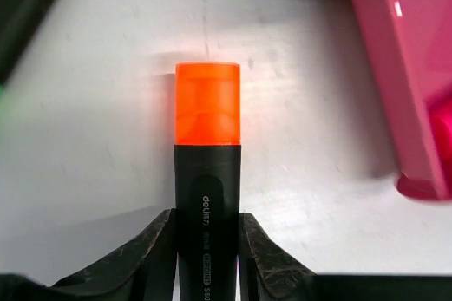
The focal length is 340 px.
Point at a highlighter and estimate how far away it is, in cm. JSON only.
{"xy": [206, 87], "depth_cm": 12.8}
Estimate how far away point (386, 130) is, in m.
0.188
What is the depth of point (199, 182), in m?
0.134
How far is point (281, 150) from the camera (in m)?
0.173
